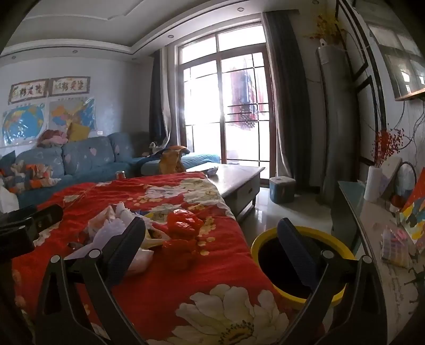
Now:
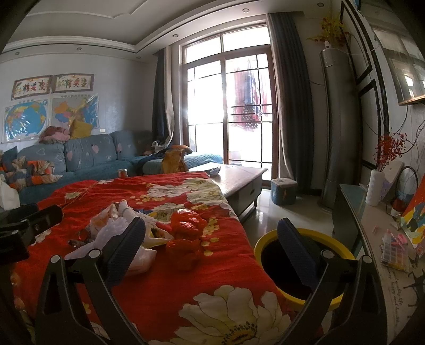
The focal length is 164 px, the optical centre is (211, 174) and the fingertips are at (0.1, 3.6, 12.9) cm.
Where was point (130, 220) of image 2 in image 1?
[129, 220]
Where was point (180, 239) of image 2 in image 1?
[176, 239]
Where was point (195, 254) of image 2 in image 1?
[191, 254]
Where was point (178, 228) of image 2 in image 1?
[174, 228]
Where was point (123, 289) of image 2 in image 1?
[122, 289]
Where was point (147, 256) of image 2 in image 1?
[144, 256]
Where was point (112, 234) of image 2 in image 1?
[112, 234]
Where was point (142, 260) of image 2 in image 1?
[139, 261]
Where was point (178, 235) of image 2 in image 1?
[175, 235]
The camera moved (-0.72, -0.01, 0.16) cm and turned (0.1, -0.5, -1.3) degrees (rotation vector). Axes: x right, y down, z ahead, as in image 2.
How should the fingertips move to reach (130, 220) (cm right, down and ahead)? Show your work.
In image 1: (129, 220)
Lens distortion: too large to triangulate
Estimated depth: about 27.1 cm
Right of the camera: about -15.1 cm
Down from the camera: about 8.6 cm
Offset = (right, down, depth) - fingertips = (-15.1, 8.6, 27.1) - (0.1, 3.6, 12.9) = (-15.2, 5.0, 14.2) cm
Between the fingers? no
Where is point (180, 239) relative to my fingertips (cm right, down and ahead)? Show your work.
In image 1: (176, 239)
Lens distortion: small
With the camera's turn undone = (176, 239) rotated by (-0.1, 0.5, 1.3) degrees = (176, 238)
Parallax in x = 176 - 180 = -4 px, too small to triangulate
Estimated depth: about 25.9 cm
Right of the camera: about -5.3 cm
Down from the camera: about 11.1 cm
Offset = (right, down, depth) - fingertips = (-5.3, 11.1, 25.9) - (0.1, 3.6, 12.9) = (-5.4, 7.5, 13.0) cm
Between the fingers? no
